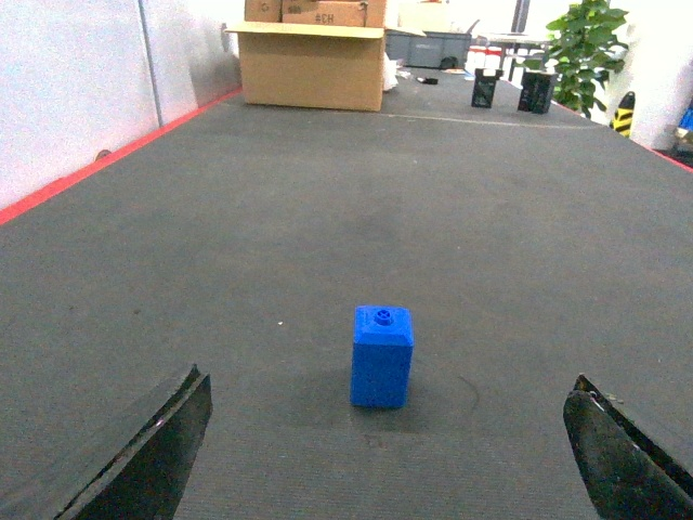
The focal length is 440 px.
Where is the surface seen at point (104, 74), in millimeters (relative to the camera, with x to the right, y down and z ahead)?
(-517, -406, 895)

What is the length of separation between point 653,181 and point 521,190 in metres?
0.329

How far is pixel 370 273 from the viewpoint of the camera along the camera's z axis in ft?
1.755

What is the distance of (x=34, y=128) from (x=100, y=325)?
0.503 m

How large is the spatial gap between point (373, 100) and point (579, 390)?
1415 mm

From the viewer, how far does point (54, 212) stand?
0.655 metres

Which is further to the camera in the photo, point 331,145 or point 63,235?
point 331,145

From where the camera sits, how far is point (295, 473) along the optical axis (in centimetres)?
30.1

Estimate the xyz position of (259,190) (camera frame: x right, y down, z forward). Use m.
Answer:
(-0.169, -0.142, 0.769)

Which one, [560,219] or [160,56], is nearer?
[560,219]

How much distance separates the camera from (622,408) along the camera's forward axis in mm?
83

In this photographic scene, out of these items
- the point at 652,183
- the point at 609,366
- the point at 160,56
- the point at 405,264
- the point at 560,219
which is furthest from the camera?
the point at 160,56

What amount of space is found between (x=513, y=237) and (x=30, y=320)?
60.4 centimetres

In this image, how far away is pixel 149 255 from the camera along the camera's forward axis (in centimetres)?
55.5

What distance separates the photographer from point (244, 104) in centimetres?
142.4

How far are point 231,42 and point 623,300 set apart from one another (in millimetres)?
1611

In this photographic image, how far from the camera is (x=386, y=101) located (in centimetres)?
161.1

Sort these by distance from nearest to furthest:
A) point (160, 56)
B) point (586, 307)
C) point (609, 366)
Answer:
point (609, 366) → point (586, 307) → point (160, 56)

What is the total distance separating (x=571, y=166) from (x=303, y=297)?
79.2cm

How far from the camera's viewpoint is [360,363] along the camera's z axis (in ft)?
1.084

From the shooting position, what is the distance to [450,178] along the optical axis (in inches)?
34.33

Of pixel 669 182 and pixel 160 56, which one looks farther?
pixel 160 56

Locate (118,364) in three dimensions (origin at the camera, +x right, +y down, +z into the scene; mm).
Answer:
(-209, 83, 384)
